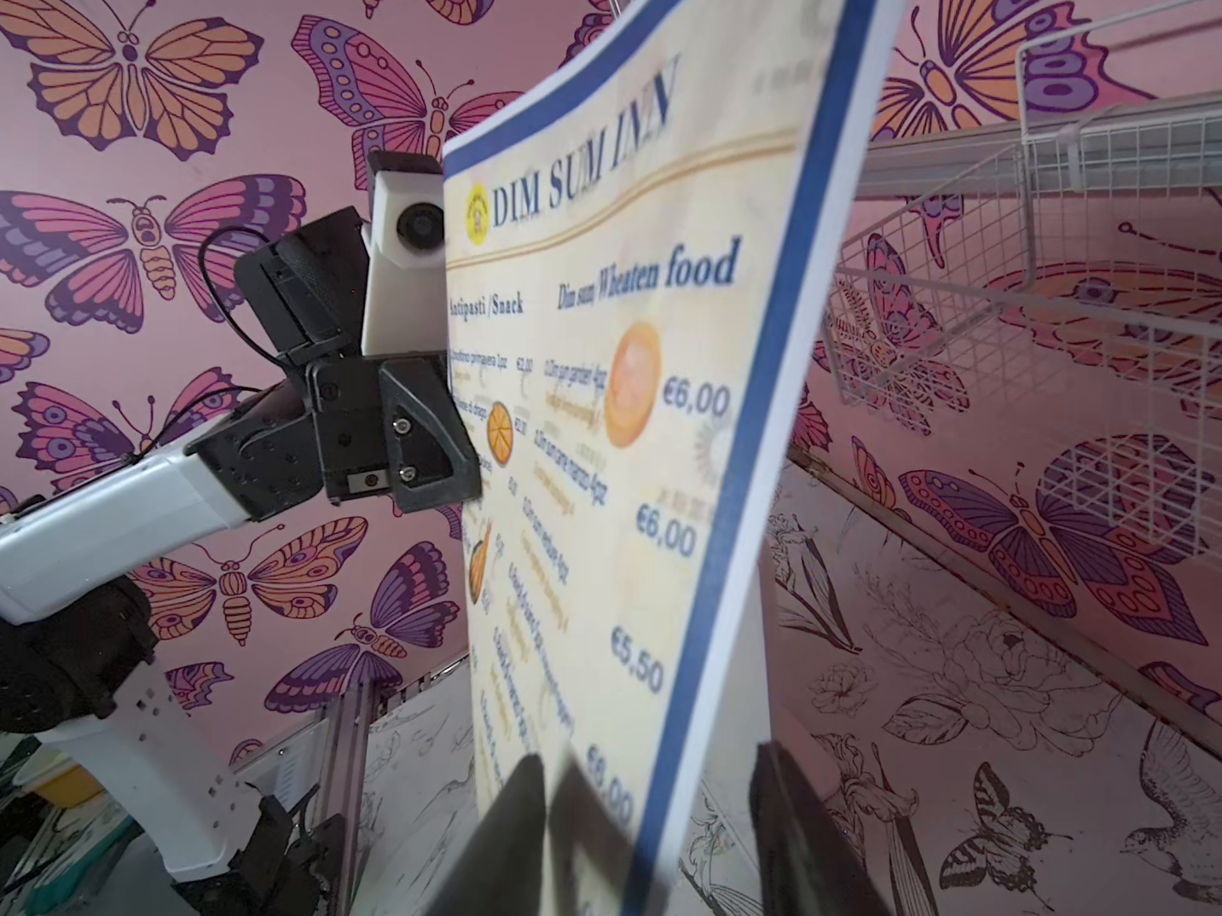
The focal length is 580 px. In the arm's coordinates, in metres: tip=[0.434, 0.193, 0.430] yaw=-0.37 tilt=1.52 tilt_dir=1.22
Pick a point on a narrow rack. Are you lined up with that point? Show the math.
Narrow rack: at (1177, 311)
Where the gripper would land if lowered straight down: (654, 786)
Offset right in the picture ≈ 0.280 m
Offset up in the picture ≈ 0.274 m
Picture right, in the arm's axes = (cos(yaw), sin(yaw)) = (cos(-0.37), sin(-0.37)) = (0.932, -0.362)
Picture up, in the arm's axes = (-sin(yaw), cos(yaw)) = (0.362, 0.932)
Move = offset right * picture right + offset up * picture up = 0.280 * (0.932, -0.362) + 0.274 * (0.362, 0.932) = (0.360, 0.154) m
Target = tip + move = (0.434, 0.193) + (0.360, 0.154) = (0.794, 0.347) m
Length of the move = sqrt(0.360^2 + 0.154^2) = 0.392 m
Lined up (within 0.02 m)? 0.392 >= 0.02, so no
